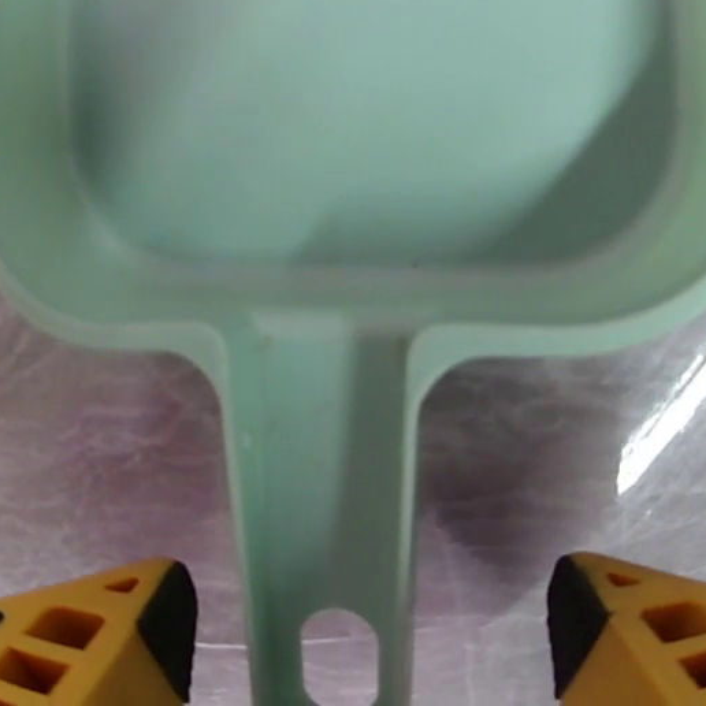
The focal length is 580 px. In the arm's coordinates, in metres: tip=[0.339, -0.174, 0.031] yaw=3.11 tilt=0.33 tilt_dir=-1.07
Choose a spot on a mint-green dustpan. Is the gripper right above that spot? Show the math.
Mint-green dustpan: at (390, 80)
Spot straight below the gripper: (389, 584)
Offset right in the image ~ -0.004 m
Offset up in the image ~ 0.085 m
Image right, in the arm's axes = (cos(yaw), sin(yaw)) = (cos(3.11), sin(3.11)) = (-1.000, 0.032)
Image up, in the arm's axes = (-sin(yaw), cos(yaw)) = (-0.032, -1.000)
Move = offset right * image right + offset up * image up = -0.004 * (-1.000, 0.032) + 0.085 * (-0.032, -1.000) = (0.001, -0.085) m
Goal = tip + move = (0.339, -0.174) + (0.001, -0.085) = (0.340, -0.259) m
Distance to move = sqrt(0.001**2 + (-0.085)**2) = 0.085 m
Lined up (within 0.02 m)? 0.085 >= 0.02, so no
